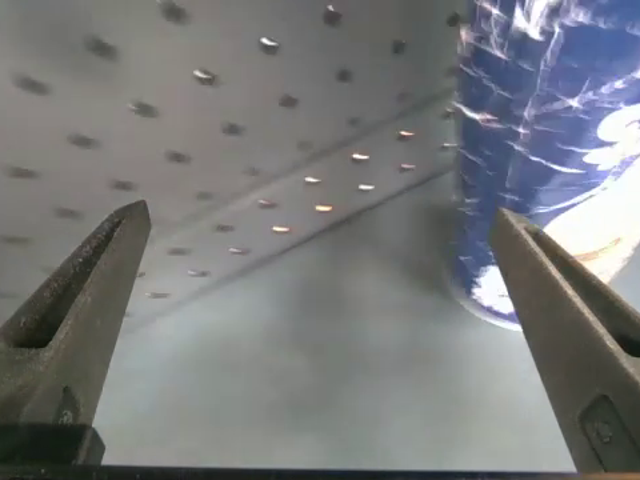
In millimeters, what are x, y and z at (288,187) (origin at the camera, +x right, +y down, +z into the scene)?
(-15, -26, 214)

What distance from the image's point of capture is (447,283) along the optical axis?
0.737 feet

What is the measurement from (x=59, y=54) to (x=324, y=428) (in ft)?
0.582

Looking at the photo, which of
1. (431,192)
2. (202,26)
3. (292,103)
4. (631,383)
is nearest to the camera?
(631,383)

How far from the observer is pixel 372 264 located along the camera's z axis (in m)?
0.236

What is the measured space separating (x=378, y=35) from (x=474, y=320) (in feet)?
0.438

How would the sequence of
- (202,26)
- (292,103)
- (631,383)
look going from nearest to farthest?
(631,383) < (202,26) < (292,103)

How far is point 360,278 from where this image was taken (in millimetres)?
233

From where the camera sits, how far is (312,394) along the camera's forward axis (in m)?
0.205

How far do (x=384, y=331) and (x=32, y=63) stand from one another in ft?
0.584

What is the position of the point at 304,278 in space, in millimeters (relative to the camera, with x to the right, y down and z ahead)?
(-8, 21, 239)

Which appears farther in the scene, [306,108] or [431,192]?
[431,192]

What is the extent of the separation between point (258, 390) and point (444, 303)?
0.329 ft

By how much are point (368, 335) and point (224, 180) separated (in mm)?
101

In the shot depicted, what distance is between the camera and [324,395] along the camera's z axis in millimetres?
204

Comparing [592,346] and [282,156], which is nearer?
[592,346]

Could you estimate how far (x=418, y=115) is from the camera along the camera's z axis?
0.706ft

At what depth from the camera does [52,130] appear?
0.143 meters

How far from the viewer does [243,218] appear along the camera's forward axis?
0.706 ft

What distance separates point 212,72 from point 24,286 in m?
0.128

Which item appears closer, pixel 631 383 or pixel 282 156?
pixel 631 383

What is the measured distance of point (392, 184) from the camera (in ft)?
0.810

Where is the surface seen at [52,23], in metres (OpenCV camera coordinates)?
(-0.077, -0.063, 0.121)
